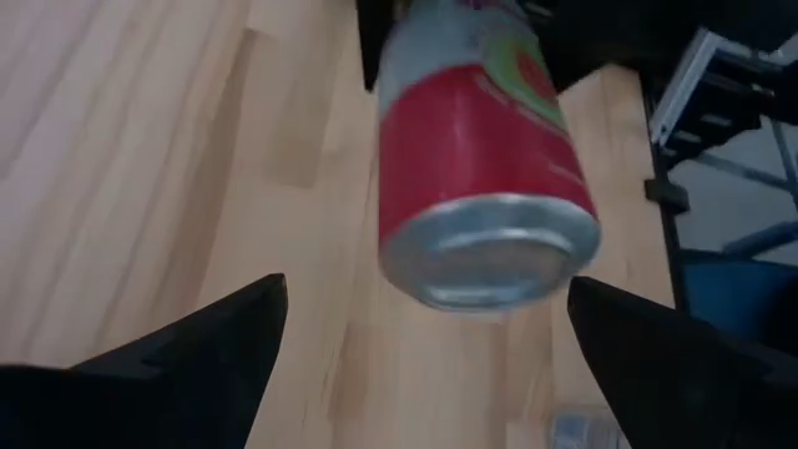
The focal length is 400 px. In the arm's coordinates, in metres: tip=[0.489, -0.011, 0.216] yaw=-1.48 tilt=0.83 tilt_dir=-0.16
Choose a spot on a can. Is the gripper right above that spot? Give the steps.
Can: at (491, 235)
Where the gripper would land: (337, 376)
Error right in the picture: about 0.009 m
Error up in the picture: about 0.012 m
Picture right, in the arm's axes = (cos(yaw), sin(yaw)) = (cos(-1.48), sin(-1.48)) = (0.091, -0.996)
Picture up, in the arm's axes = (-sin(yaw), cos(yaw)) = (0.996, 0.091)
Move = error right * picture right + error up * picture up = 0.009 * (0.091, -0.996) + 0.012 * (0.996, 0.091) = (0.013, -0.008) m
Target = tip + move = (0.489, -0.011) + (0.013, -0.008) = (0.502, -0.019) m
Length of the move = sqrt(0.013^2 + (-0.008)^2) = 0.015 m
Lined up (within 0.02 m)? 0.015 < 0.02, so yes
